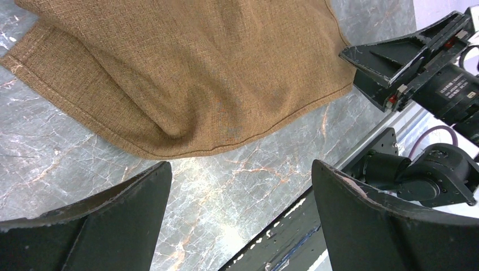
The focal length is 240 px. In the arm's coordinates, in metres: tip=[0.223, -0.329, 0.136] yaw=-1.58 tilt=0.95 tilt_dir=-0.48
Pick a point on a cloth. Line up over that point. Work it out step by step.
Cloth: pixel (183, 76)
Where the gripper would land: (183, 148)
Offset right in the picture: about 0.002 m
Offset up in the picture: about 0.070 m
Picture right, in the arm's axes = (cos(yaw), sin(yaw)) = (cos(-1.58), sin(-1.58)) = (-0.009, -1.000)
Picture up, in the arm's axes = (-sin(yaw), cos(yaw)) = (1.000, -0.009)
Move = offset right * picture right + offset up * picture up = 0.002 * (-0.009, -1.000) + 0.070 * (1.000, -0.009) = (0.070, -0.003) m
Target = tip + move = (0.223, -0.329) + (0.070, -0.003) = (0.293, -0.332) m
Length of the move = sqrt(0.070^2 + (-0.003)^2) = 0.070 m
Lined up to begin with (within 0.02 m)? 0.070 >= 0.02, so no
